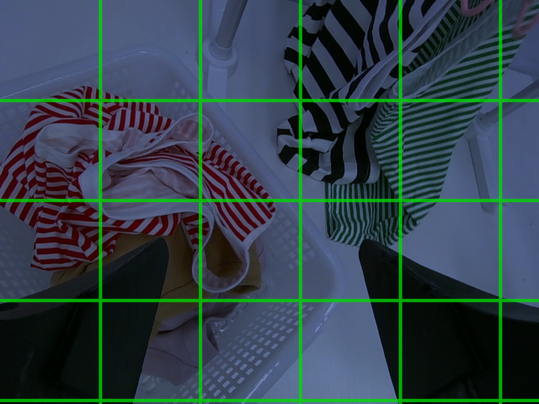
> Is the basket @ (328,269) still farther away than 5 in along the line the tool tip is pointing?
no
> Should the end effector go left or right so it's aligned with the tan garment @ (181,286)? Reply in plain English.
That's left.
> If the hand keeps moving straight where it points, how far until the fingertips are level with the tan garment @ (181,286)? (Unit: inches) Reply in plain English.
About 1.9 in along the axis.
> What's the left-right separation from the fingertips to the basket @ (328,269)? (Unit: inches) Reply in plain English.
Roughly 2.4 in right.
